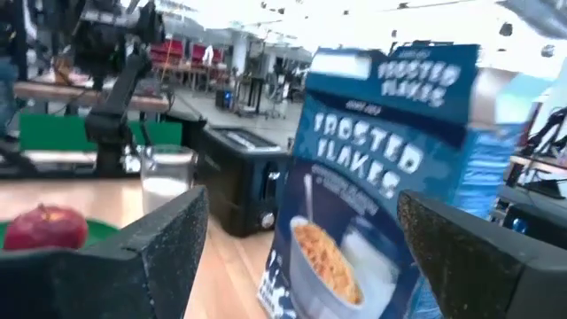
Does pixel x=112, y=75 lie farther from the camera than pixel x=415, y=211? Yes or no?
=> Yes.
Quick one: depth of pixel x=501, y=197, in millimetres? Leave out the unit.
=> 2542
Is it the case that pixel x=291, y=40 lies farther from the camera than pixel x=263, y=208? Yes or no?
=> Yes.
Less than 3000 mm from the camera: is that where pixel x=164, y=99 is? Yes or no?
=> Yes.
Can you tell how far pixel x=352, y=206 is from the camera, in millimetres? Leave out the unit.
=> 257
